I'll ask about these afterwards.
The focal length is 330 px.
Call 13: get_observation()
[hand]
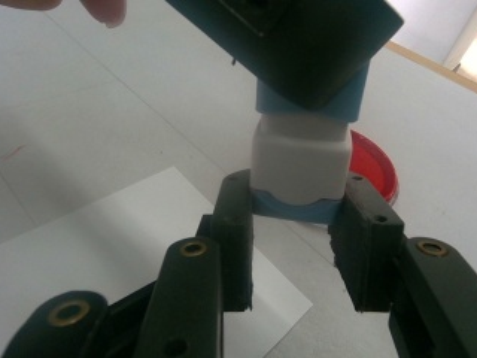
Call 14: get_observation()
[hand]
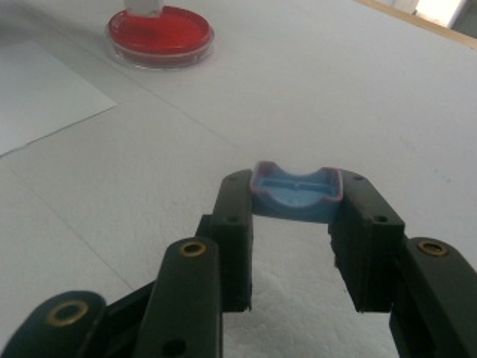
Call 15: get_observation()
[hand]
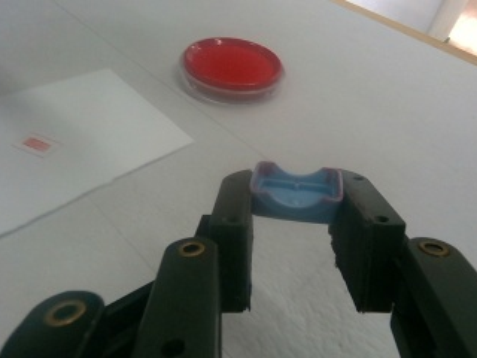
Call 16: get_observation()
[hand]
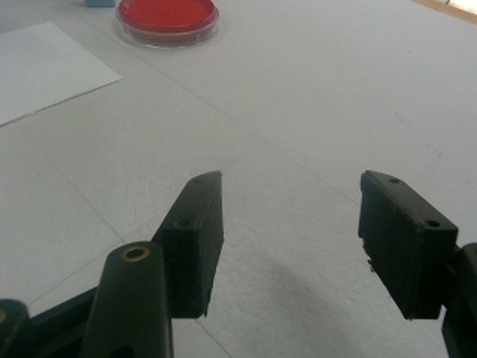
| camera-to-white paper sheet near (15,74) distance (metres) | 0.218 |
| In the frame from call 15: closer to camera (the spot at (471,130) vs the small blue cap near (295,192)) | small blue cap near (295,192) |
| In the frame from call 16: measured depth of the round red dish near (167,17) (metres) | 0.257 |
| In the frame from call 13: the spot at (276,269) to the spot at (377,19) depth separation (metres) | 0.093 |
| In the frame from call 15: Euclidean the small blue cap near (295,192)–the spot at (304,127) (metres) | 0.151 |
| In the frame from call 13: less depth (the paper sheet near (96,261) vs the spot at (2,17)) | paper sheet near (96,261) |
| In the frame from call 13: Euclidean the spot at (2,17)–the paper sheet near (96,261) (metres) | 0.252 |
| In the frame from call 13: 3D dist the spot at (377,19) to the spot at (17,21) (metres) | 0.315 |
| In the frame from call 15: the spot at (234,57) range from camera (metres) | 0.255 |
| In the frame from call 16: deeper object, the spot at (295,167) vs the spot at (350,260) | spot at (295,167) |
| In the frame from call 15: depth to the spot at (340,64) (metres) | 0.294 |
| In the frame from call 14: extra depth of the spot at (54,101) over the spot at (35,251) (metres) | 0.064 |
